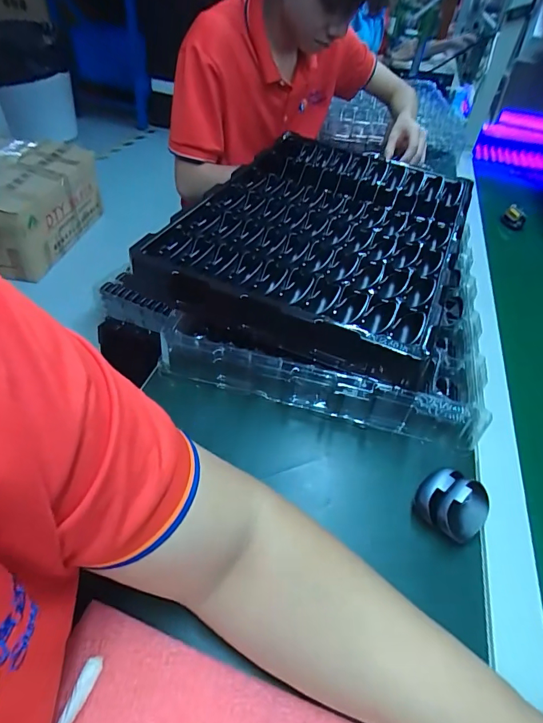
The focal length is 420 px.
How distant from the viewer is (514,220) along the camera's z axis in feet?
2.672

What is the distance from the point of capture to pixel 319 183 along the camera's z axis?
65.2 cm

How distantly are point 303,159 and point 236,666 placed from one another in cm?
70.2

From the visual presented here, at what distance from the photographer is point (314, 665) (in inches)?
10.30

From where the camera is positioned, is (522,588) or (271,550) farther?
(522,588)

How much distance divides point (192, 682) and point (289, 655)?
2.50 inches

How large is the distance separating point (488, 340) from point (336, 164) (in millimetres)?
407

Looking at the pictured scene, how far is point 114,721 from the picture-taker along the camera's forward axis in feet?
0.824

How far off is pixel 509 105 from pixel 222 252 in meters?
1.092

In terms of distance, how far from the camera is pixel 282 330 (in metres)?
0.426

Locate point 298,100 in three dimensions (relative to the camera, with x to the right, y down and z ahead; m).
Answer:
(0.059, -0.565, 0.915)

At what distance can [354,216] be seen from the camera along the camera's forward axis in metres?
0.589

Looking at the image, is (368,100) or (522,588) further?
(368,100)

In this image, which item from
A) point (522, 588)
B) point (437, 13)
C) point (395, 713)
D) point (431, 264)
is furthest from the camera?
point (437, 13)

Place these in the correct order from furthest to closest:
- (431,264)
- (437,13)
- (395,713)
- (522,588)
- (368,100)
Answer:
(437,13)
(368,100)
(431,264)
(522,588)
(395,713)

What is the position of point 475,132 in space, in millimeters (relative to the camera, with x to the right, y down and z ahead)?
(529, -596, 1097)

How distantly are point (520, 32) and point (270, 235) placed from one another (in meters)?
0.910

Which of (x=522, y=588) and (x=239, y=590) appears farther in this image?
(x=522, y=588)

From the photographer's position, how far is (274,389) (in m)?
0.434

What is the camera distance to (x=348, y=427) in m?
0.435

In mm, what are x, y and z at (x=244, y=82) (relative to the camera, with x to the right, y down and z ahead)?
(-51, -534, 809)

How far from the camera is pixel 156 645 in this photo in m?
0.280

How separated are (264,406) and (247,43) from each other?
0.681 metres
